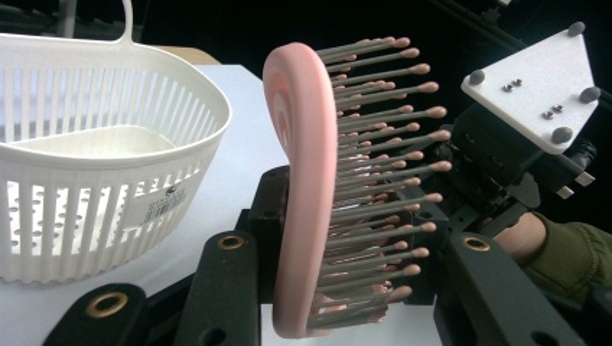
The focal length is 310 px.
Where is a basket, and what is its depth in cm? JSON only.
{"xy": [116, 114], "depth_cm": 25.1}
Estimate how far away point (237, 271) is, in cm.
6.3
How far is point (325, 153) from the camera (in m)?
0.062
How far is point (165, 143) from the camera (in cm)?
27.4
